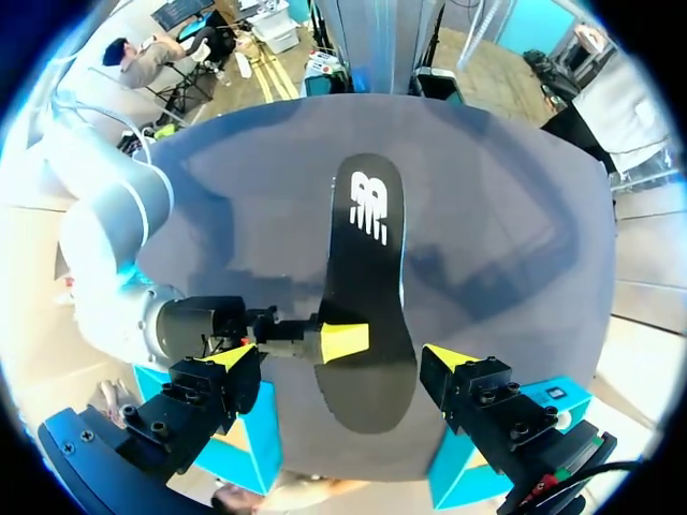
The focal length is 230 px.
Q: Which one is deeper in the image, the point at (298, 143) or the point at (186, 115)?
A: Between the point at (186, 115) and the point at (298, 143), the greater distance from the camera belongs to the point at (186, 115).
Q: which one is more distant the point at (427, 358) or the point at (507, 115)
A: Measured from the camera, the farther of the point at (427, 358) and the point at (507, 115) is the point at (507, 115).
Q: Let me know the depth of the point at (397, 343).
A: The depth of the point at (397, 343) is 0.161 m.
Q: How far off is the point at (224, 203) from whoever took this picture?
A: In camera coordinates, the point at (224, 203) has a depth of 0.442 m.
Q: Camera distance of the point at (195, 327)?
A: From the lens, the point at (195, 327) is about 0.133 m away.
